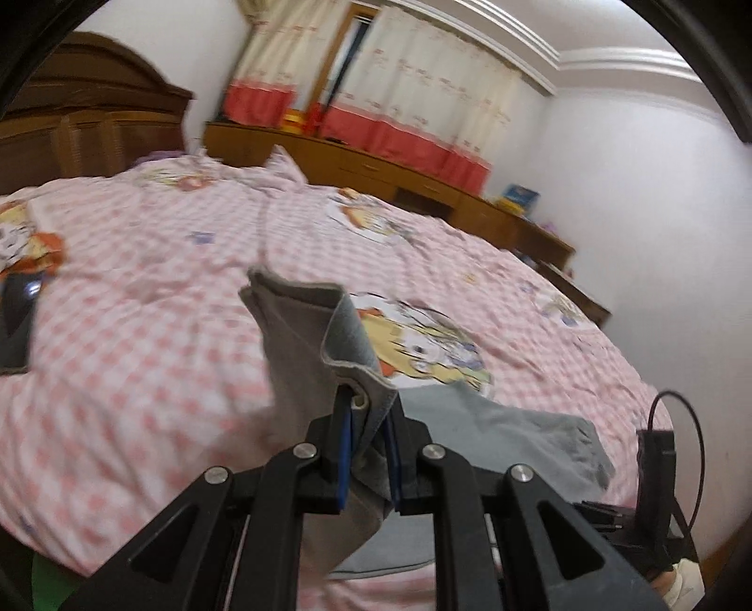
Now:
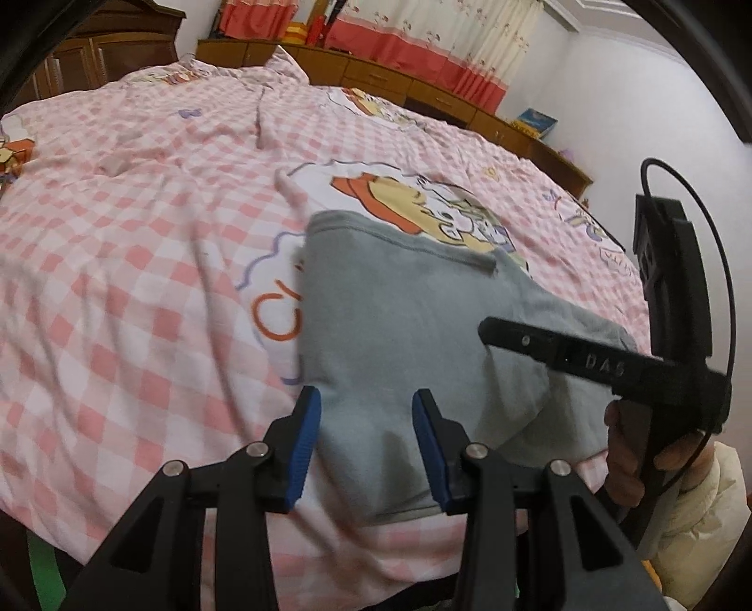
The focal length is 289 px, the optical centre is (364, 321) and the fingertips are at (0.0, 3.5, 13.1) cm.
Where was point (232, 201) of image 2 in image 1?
[251, 357]
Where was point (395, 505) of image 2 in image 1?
[367, 566]
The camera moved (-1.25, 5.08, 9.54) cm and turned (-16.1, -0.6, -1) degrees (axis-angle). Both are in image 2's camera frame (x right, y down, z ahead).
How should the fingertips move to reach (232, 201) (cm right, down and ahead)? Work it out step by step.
Match in image 1: (251, 357)
Lens distortion: too large to triangulate
Depth by eye ≈ 20.7 cm
Right of the camera ≈ -10.9 cm
Down from the camera ≈ -9.9 cm
From the fingertips = (right, down, depth) - fingertips = (-10.9, -9.9, 20.7) - (0.0, 3.5, 13.1) = (-10.9, -13.4, 7.6) cm
Is that point where the fingertips would close? no
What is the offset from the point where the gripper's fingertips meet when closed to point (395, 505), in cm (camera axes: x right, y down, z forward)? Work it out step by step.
Match in image 1: (367, 566)
Lens distortion: too large to triangulate
Depth by eye ≈ 11.8 cm
Right of the camera ≈ 1.5 cm
Down from the camera ≈ 8.9 cm
From the fingertips = (right, down, depth) - fingertips = (1.5, 8.9, 11.8) - (0.0, 3.5, 13.1) = (1.5, 5.4, -1.3) cm
Is that point where the fingertips would close? no
